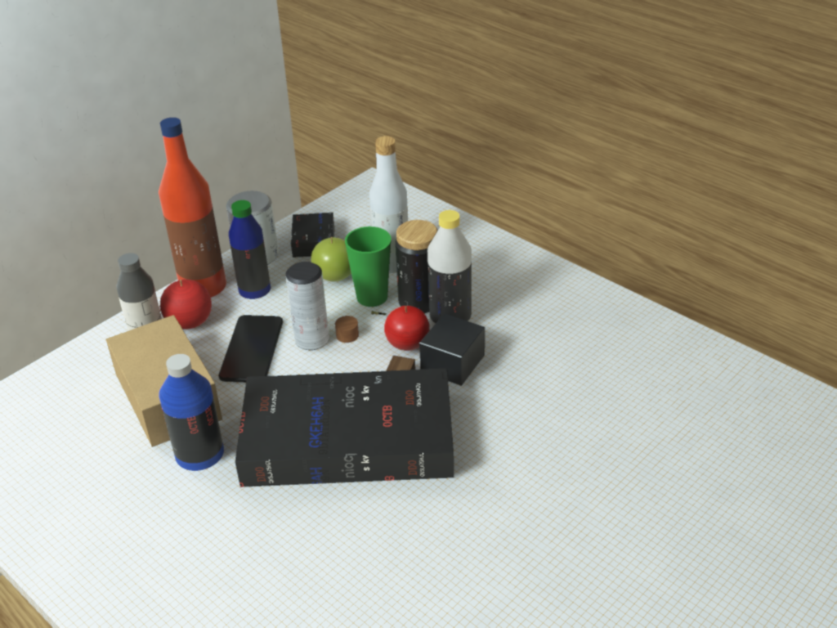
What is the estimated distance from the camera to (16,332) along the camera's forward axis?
183.9cm

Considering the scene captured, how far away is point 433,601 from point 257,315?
59.5 cm

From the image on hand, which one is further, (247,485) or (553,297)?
(553,297)

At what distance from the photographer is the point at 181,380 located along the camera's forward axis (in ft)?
4.352

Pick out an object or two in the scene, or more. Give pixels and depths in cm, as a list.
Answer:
- cylinder [346, 329]: 158.5 cm
- cup [369, 263]: 159.9 cm

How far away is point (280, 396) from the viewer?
1439 mm

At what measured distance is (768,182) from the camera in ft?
10.031

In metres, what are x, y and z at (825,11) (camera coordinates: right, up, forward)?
(1.534, 1.139, 3.953)

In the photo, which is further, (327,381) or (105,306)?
(105,306)

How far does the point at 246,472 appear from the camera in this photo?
4.466ft

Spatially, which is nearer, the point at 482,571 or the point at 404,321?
the point at 482,571

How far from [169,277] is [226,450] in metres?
0.710

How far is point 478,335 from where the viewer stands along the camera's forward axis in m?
1.517

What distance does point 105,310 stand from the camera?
196.9 centimetres

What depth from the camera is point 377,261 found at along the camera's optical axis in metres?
1.599

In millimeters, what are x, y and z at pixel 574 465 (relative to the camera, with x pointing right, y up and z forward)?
(207, -201, 1392)

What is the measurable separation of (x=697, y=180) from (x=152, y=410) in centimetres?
211.2

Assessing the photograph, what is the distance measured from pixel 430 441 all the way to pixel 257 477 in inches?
9.07
